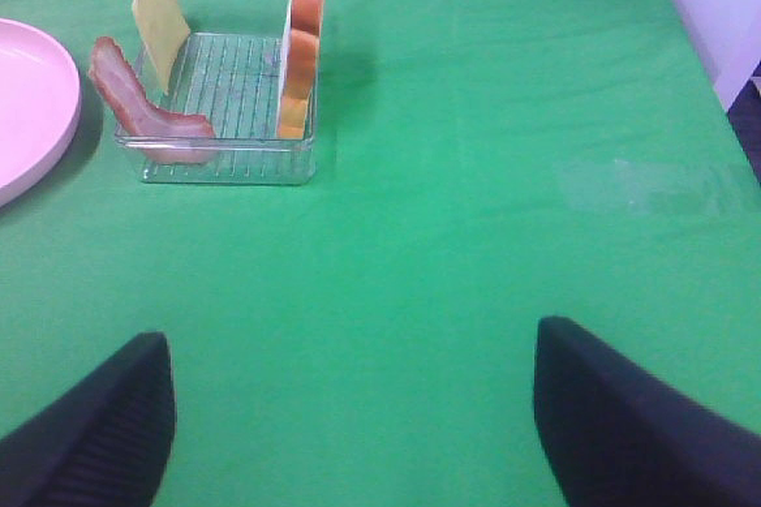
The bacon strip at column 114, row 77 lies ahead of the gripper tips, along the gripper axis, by 33.0 cm.
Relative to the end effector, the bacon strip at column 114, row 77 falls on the left.
